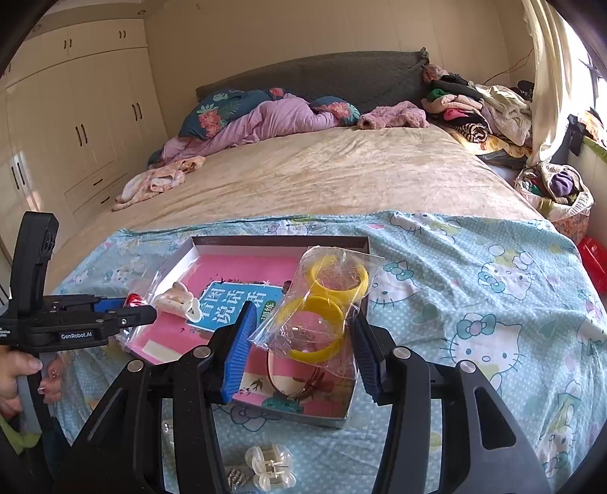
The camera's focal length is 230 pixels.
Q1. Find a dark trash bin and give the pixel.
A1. I don't see the dark trash bin anywhere in the frame.

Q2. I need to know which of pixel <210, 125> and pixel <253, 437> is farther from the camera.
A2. Between pixel <210, 125> and pixel <253, 437>, the one lying at greater depth is pixel <210, 125>.

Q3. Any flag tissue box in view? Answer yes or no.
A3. No.

